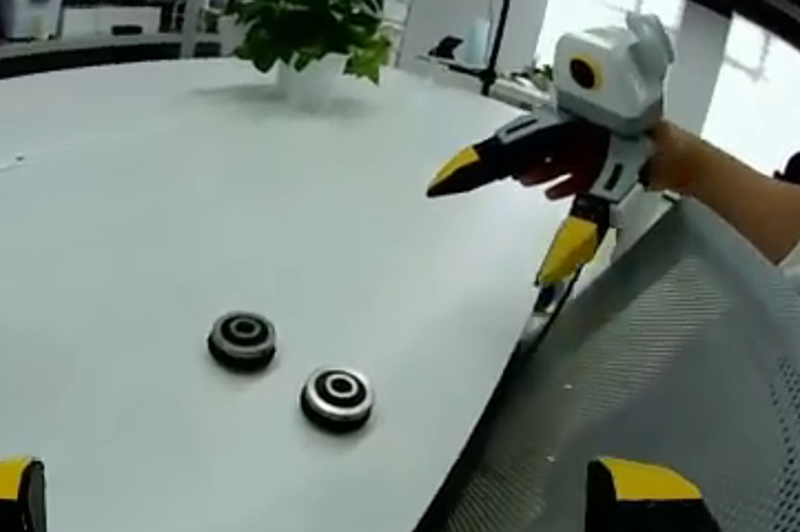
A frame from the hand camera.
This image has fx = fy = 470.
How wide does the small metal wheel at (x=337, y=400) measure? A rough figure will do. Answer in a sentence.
Side to side, the width of the small metal wheel at (x=337, y=400) is about 4 cm.
